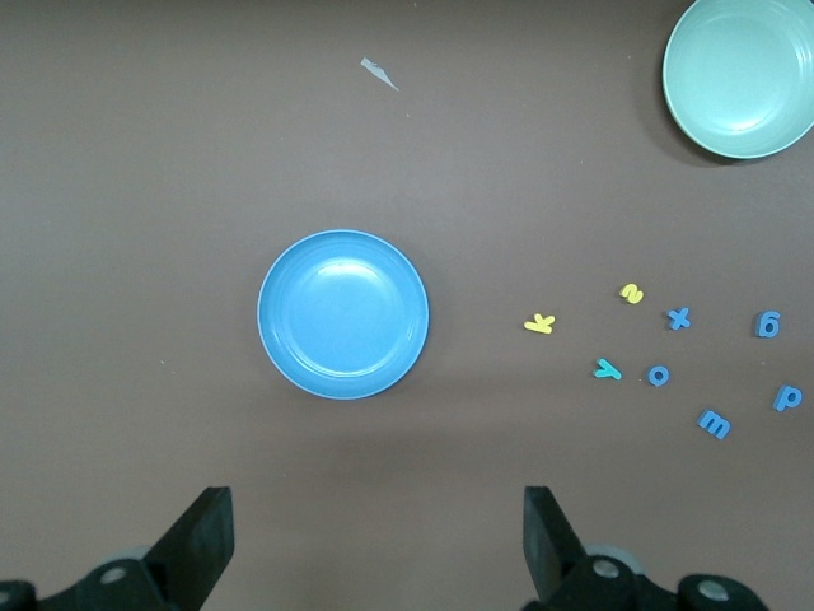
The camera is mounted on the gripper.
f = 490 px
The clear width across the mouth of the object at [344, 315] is 18.4 cm.
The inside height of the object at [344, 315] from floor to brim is 1.7 cm.
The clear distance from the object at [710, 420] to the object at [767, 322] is 10.7 cm.
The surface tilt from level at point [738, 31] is 1°.
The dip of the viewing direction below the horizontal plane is 86°.
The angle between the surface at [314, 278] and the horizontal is 4°.
